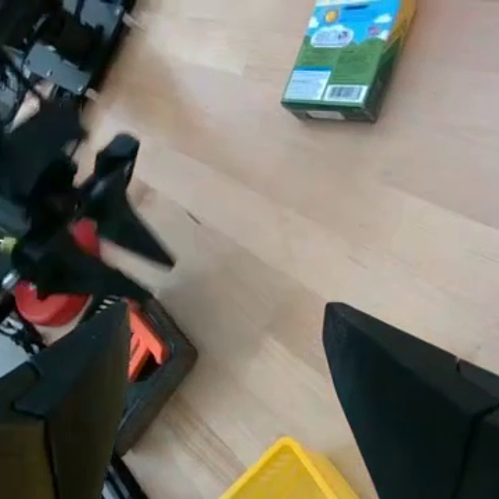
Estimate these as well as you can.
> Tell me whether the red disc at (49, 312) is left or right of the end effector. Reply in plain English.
That's left.
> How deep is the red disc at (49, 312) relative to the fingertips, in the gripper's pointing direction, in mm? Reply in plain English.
364 mm in the pointing direction.
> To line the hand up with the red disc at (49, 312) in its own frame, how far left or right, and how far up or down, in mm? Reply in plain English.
Shift 175 mm to the left and 197 mm down.
